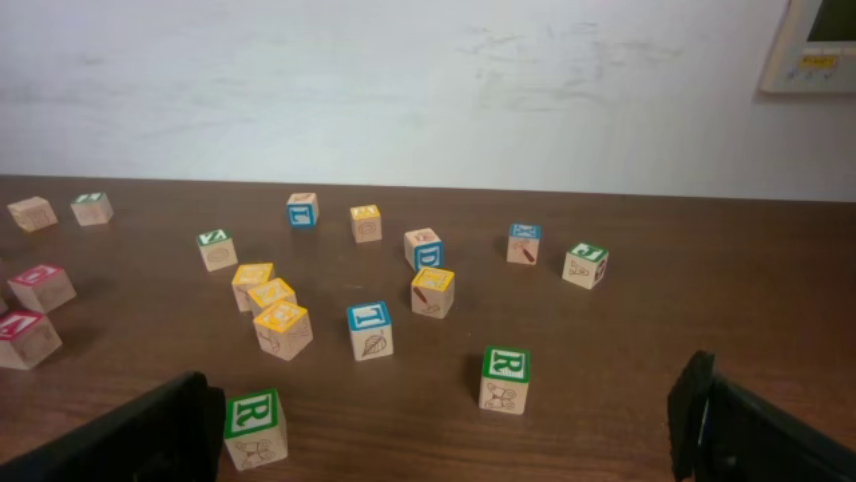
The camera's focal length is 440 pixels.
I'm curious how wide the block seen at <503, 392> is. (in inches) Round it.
1

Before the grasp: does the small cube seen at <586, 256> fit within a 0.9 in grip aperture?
no

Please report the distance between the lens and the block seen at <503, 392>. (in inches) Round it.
11

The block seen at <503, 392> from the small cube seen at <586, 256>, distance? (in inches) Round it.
7

